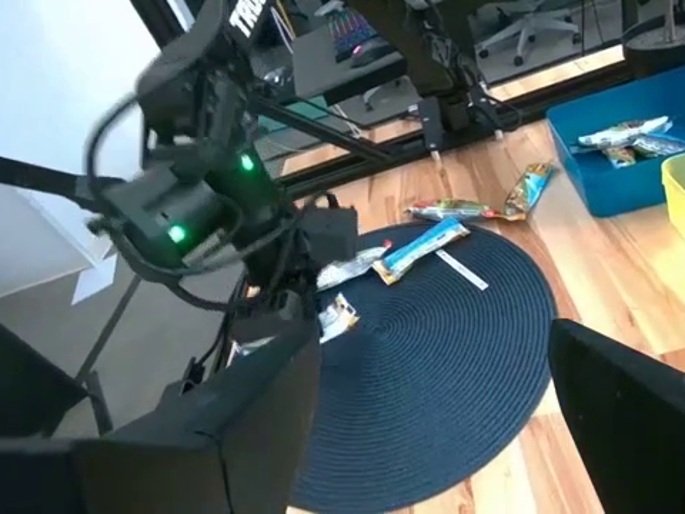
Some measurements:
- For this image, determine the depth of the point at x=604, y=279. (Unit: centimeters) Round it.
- Approximately 44 centimeters.
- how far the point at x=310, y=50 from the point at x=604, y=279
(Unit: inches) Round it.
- Approximately 45 inches.
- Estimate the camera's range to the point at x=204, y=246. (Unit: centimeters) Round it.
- Approximately 38 centimeters.
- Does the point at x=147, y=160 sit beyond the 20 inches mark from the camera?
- No.
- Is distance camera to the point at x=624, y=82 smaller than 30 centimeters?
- No.
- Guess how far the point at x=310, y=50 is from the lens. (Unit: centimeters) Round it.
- Approximately 134 centimeters.
